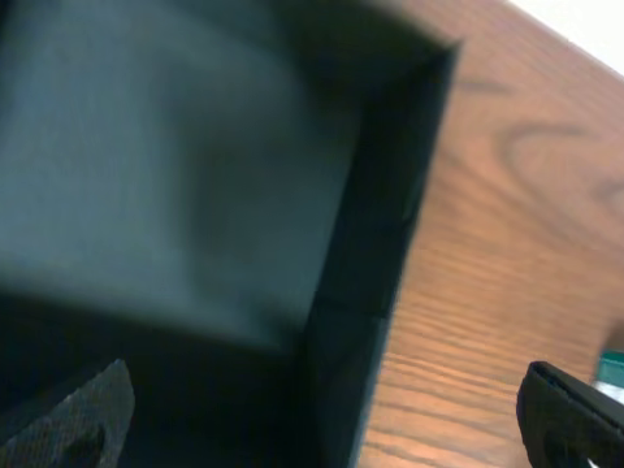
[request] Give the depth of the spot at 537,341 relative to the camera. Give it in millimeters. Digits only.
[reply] 296
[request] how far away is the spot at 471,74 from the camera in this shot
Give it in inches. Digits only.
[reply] 11.0
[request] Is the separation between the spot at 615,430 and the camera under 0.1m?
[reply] yes
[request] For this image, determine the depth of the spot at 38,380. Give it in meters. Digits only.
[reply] 0.187
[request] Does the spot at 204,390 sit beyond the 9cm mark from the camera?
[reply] yes
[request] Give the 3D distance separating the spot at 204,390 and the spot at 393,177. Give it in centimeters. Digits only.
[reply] 14.0
